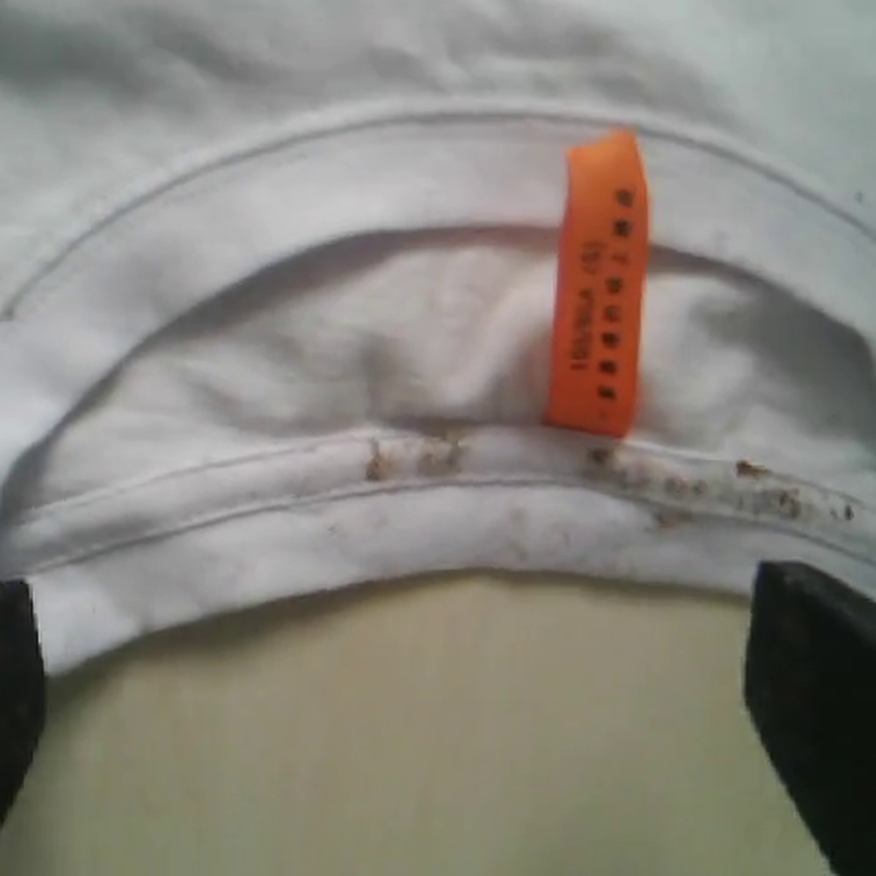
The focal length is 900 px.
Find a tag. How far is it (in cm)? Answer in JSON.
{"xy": [603, 283], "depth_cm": 13.0}
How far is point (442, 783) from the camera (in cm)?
16.1
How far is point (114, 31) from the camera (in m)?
0.13
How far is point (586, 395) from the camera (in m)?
0.14
